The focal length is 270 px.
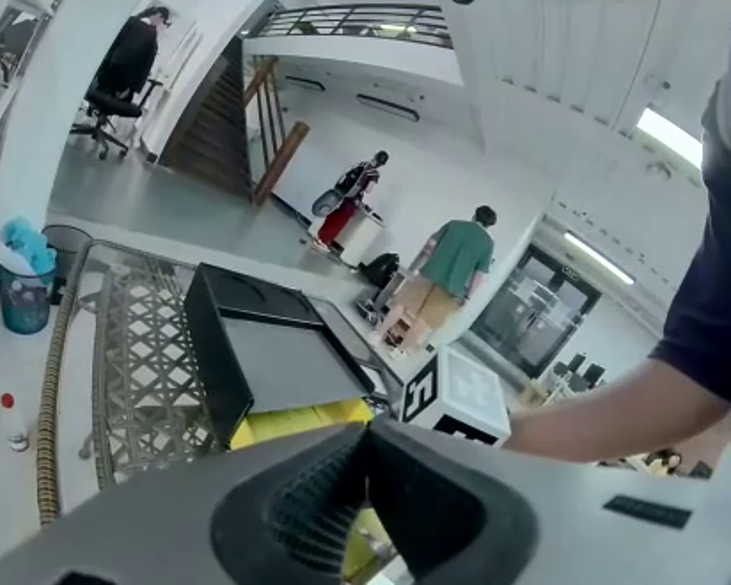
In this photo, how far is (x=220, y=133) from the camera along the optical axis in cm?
315.1

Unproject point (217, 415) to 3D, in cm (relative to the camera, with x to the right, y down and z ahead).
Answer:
(-15.9, 13.4, 25.3)

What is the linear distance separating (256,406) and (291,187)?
5.063 m

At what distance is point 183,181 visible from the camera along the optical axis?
223.5 cm

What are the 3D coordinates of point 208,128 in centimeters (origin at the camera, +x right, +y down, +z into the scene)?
(-210.9, -220.9, 295.8)

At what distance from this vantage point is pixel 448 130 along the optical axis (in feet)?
11.602

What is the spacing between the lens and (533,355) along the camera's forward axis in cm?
491.9

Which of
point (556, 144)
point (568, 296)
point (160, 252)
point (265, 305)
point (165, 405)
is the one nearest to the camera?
point (165, 405)

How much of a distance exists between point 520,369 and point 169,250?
5.980m

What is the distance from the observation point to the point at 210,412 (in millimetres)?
265

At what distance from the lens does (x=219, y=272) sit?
0.381m

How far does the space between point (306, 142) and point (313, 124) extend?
398 mm

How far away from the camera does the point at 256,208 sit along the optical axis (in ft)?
10.494

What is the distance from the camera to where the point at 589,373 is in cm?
347.9

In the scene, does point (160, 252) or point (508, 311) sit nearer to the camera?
point (160, 252)

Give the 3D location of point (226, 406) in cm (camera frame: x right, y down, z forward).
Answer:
(-14.1, 11.7, 24.3)

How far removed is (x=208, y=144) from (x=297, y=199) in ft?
6.210

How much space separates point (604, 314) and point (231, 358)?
623.7 centimetres

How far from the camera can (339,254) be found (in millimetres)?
3827

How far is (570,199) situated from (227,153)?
475.0 cm

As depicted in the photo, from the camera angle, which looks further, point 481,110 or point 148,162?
point 481,110

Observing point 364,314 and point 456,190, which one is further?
point 456,190

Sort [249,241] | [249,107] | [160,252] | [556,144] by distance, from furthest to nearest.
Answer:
1. [249,107]
2. [556,144]
3. [249,241]
4. [160,252]
